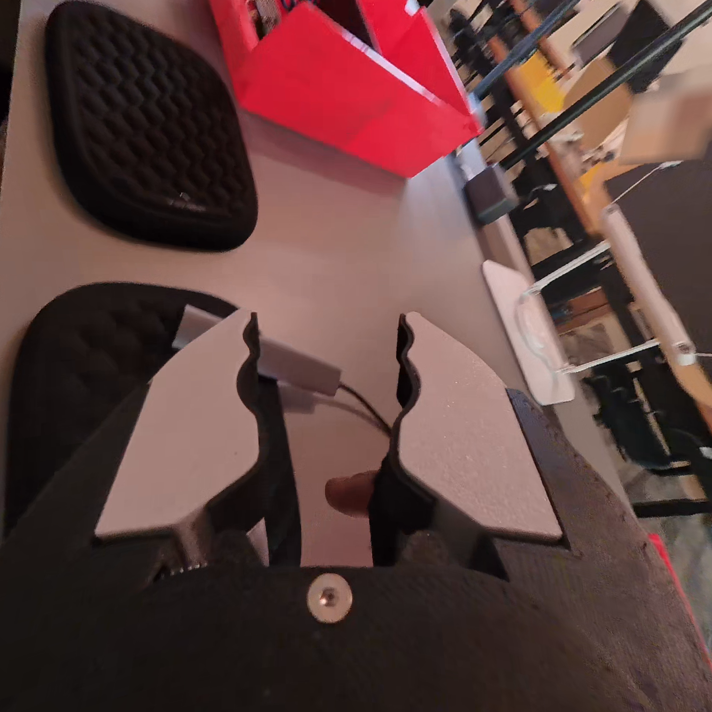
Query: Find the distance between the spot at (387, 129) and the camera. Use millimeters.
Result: About 404 mm
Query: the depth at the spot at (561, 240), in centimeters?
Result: About 295.0 cm
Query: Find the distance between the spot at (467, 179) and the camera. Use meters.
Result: About 0.670 m
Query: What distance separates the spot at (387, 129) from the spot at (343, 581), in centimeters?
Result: About 45.0 cm
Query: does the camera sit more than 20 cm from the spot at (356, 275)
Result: Yes
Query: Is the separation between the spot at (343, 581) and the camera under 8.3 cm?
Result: Yes
